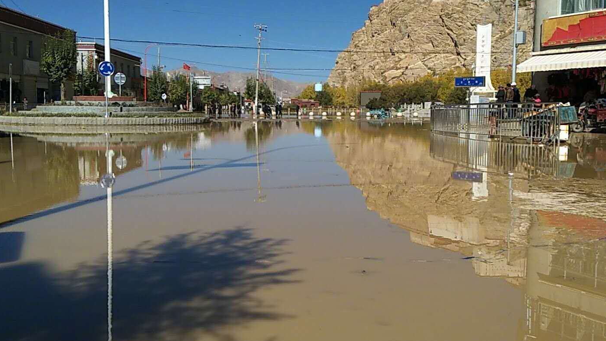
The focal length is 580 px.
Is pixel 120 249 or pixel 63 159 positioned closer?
pixel 120 249

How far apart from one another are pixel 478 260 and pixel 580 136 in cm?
1965

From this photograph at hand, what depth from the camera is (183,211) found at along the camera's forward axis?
7.68 metres

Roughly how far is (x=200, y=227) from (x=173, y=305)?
103 inches

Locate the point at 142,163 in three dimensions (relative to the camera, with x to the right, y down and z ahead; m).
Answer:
(-3.73, -0.16, 13.40)

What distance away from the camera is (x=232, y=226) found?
6.78 m

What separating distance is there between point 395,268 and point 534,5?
2806cm

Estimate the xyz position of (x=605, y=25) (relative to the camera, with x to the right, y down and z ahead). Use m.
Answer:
(13.33, -6.37, 25.54)

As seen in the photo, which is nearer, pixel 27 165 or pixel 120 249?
pixel 120 249

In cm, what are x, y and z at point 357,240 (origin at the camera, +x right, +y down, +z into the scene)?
(57, 73, 615)

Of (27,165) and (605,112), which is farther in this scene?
(605,112)

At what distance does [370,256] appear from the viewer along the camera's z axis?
5.49m

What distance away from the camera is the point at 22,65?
51.8 meters

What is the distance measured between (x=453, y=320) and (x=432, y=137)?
20.5 m

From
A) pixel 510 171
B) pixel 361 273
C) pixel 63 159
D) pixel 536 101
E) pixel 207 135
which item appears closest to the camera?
pixel 361 273

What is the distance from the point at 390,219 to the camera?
23.7ft

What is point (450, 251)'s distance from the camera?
5.66m

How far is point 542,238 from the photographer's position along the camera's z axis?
613 centimetres

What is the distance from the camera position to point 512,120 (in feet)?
65.1

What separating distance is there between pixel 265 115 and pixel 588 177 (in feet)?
171

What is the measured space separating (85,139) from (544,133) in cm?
1587

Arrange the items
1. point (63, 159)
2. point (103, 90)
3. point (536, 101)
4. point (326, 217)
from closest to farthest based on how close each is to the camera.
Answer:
point (326, 217) < point (63, 159) < point (536, 101) < point (103, 90)

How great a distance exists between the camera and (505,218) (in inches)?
280
